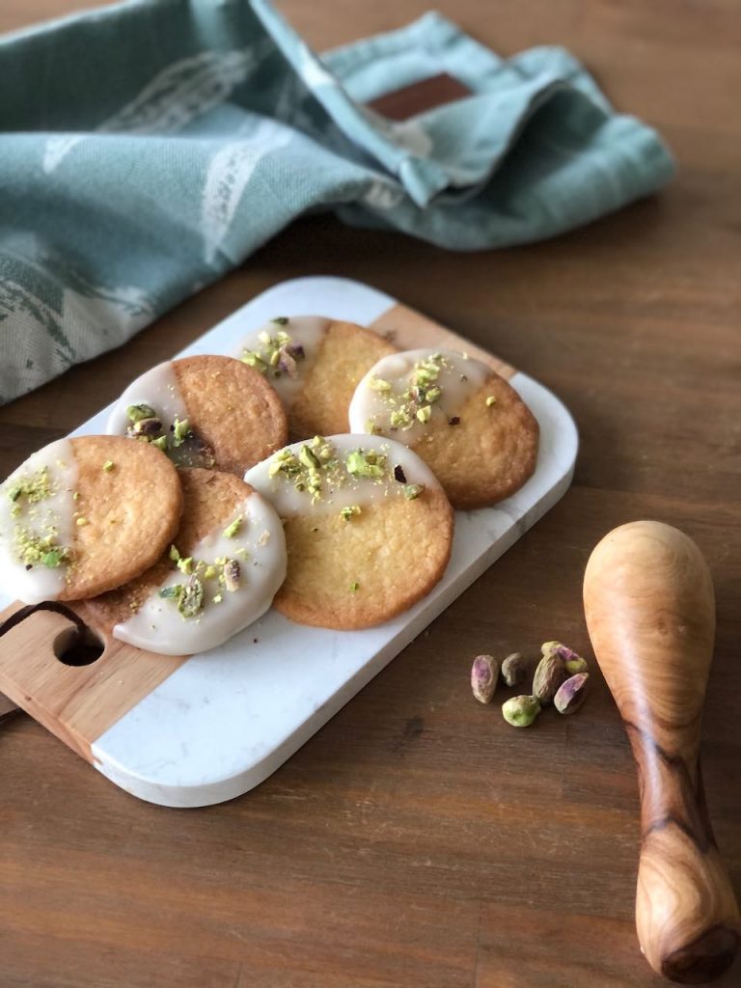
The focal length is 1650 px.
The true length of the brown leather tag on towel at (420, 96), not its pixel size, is 1.6 inches.
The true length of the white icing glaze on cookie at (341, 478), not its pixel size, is 2.3 inches.
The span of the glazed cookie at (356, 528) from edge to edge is 2.4 inches.
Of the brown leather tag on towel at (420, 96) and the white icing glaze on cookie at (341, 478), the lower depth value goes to the white icing glaze on cookie.
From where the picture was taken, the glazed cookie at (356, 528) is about 20.6 inches away.
